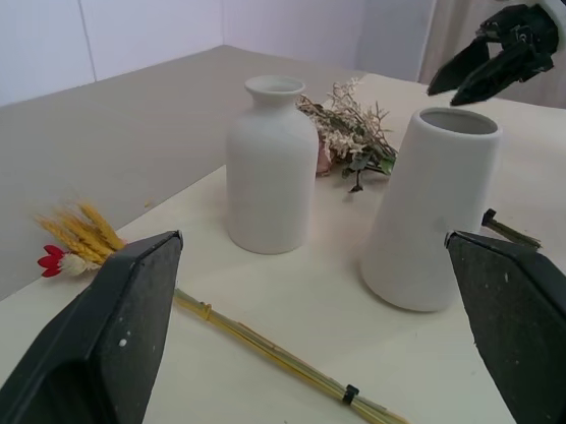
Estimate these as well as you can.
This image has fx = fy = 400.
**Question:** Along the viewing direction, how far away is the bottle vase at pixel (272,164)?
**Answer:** around 0.297 metres

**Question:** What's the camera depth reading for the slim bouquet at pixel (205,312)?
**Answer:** around 0.275 metres

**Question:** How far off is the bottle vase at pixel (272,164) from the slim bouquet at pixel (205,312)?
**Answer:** around 0.117 metres

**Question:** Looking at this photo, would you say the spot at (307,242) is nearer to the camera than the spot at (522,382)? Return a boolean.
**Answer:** false

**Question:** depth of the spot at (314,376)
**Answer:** around 0.240 metres

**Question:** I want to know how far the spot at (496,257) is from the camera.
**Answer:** around 0.081 metres

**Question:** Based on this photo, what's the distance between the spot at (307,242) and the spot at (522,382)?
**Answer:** around 0.286 metres

